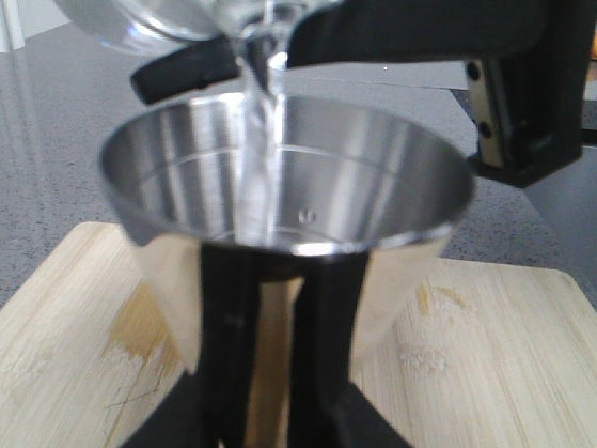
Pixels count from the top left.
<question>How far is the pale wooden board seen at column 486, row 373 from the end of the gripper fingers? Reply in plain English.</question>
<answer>Estimated at 13.8cm.</answer>
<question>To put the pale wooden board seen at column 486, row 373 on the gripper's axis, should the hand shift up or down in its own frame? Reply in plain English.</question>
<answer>Shift down.</answer>
